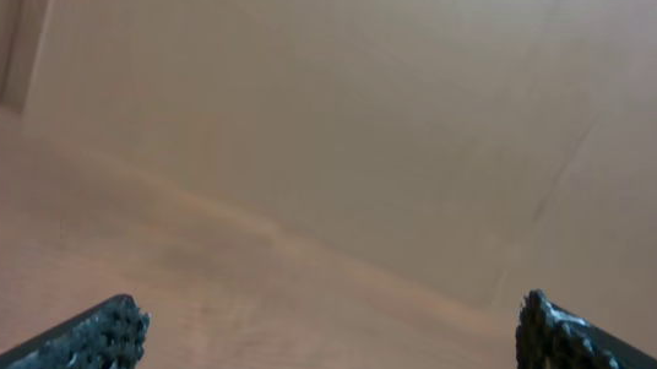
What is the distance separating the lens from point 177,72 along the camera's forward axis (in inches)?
24.34

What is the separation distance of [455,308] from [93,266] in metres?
0.505

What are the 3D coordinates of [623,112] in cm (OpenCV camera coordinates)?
(43.7, -10.7, 57.4)

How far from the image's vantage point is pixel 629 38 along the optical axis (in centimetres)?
54.8

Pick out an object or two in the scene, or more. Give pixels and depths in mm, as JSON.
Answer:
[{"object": "tan wall", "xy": [347, 101], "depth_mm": 605}]

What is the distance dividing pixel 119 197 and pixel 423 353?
44.6 cm

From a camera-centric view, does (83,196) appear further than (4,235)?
Yes

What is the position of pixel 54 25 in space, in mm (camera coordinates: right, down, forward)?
(-427, -249, 618)

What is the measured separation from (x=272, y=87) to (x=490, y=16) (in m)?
0.335

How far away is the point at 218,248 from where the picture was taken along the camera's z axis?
0.527 metres

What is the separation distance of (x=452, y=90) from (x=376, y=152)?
147 mm

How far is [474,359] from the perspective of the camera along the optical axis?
1.700 ft

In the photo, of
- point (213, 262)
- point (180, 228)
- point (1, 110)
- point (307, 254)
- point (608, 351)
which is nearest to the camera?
point (608, 351)

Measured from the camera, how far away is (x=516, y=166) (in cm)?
60.8

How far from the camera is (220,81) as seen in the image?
24.22 inches

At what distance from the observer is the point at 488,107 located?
1.933 ft

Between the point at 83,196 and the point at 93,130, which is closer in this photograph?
the point at 83,196

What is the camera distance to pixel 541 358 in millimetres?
88
